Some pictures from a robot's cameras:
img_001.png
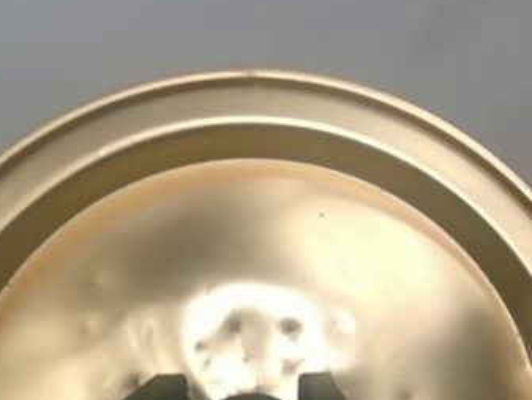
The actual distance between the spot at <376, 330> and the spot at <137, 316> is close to 57 millimetres.
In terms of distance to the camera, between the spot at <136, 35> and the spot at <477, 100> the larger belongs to the spot at <477, 100>.
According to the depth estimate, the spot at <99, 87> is 290 millimetres from the camera.
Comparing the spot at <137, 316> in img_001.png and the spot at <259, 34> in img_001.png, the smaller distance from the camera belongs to the spot at <137, 316> in img_001.png.
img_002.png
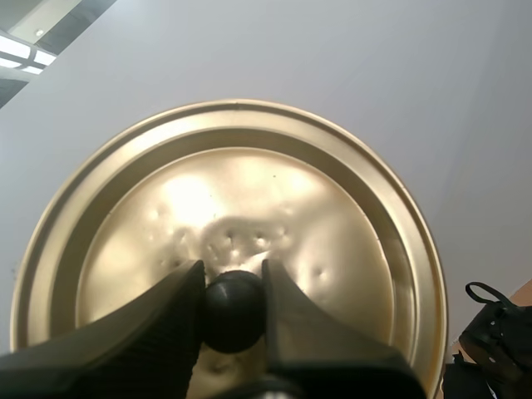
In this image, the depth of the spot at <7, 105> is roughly 374 millimetres.
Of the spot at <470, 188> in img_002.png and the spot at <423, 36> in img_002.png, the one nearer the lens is the spot at <423, 36> in img_002.png.
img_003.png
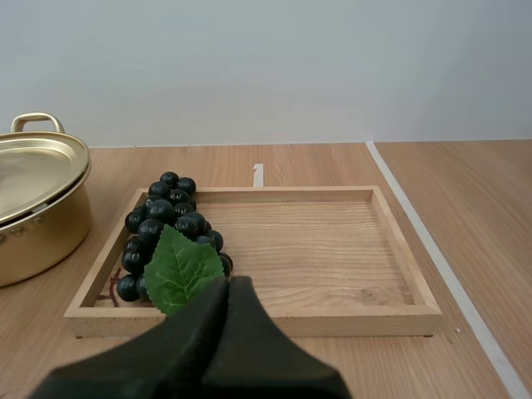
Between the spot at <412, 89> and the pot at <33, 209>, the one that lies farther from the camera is the spot at <412, 89>.
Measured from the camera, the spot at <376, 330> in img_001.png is 145 millimetres away.
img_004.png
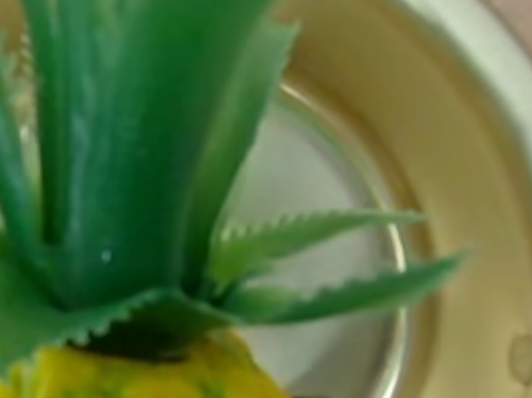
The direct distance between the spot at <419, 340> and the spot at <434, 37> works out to 84 millimetres.
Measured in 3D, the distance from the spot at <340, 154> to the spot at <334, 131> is 6 millimetres.
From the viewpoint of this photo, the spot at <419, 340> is 193 millimetres away.
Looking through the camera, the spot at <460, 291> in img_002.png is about 598 millimetres away.
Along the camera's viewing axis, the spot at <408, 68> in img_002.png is 459 millimetres out.
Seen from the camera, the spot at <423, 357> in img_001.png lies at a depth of 143 millimetres.
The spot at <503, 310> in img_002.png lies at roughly 325 millimetres from the camera.
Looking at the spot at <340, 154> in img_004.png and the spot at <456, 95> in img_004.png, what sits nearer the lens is the spot at <456, 95> in img_004.png.
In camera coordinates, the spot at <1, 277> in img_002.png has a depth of 428 millimetres.
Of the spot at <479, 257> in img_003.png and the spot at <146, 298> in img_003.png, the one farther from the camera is the spot at <479, 257> in img_003.png.
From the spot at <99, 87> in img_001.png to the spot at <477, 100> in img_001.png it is 265 millimetres.
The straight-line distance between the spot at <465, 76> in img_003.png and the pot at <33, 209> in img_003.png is 512 millimetres.
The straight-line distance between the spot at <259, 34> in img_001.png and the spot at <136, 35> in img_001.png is 63 millimetres.
